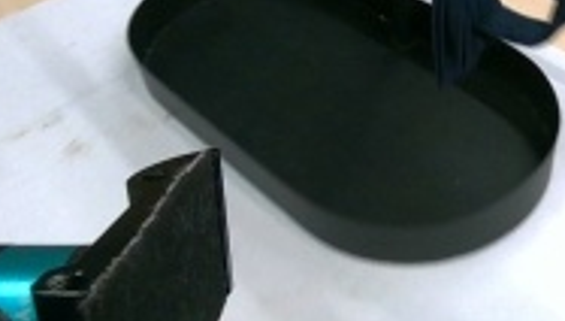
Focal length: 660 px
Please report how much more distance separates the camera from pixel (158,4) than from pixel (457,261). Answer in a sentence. The gap is 16.9 cm.
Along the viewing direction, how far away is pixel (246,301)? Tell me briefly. Around 30.7 cm.
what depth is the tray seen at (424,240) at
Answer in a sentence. Its depth is about 28.6 cm.
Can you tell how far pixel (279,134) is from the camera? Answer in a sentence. I'd say 38.3 cm.
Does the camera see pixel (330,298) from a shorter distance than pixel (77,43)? Yes
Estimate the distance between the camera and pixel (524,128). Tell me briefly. Around 33.9 cm.
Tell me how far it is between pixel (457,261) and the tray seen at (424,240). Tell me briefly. Around 2.5 cm.
